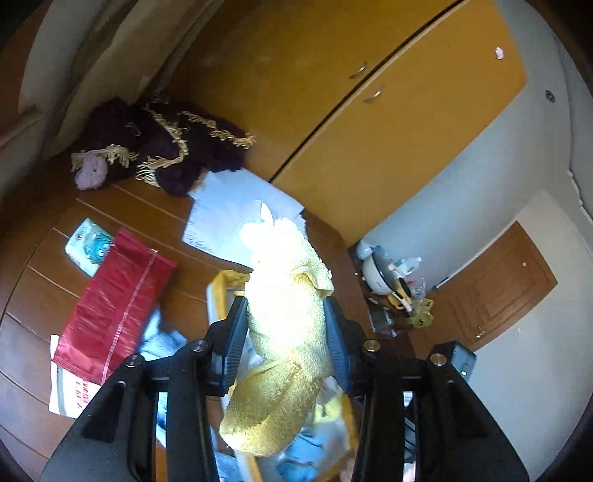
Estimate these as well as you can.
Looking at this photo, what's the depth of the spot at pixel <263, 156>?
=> It's 0.589 m away.
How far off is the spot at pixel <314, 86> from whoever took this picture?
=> Its depth is about 0.461 m.
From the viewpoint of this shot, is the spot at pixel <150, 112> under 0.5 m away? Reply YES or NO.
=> YES
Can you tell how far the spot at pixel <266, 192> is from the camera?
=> 0.578 m.
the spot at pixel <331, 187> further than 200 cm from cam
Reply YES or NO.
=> NO
